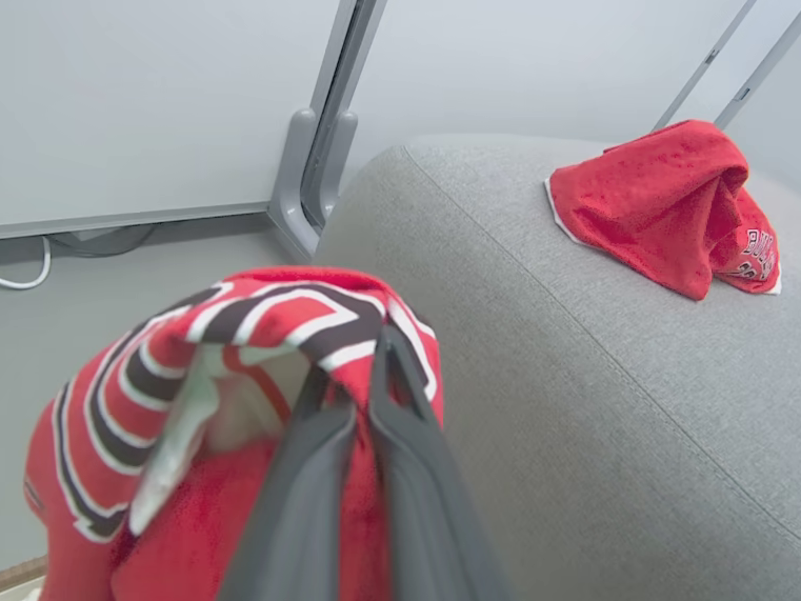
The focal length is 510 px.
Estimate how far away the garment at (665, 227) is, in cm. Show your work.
Actual span ≈ 13.5 cm
Edges: (633, 141), (692, 298)
Span in pixels = sqrt((692 - 633)^2 + (298 - 141)^2) = 168 px
Distance = focal length * actual span / span in pixels = 510 * 13.5 / 168 = 41.0 cm
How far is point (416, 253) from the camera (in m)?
0.476
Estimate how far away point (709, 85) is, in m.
1.283
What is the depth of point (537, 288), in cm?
40.6
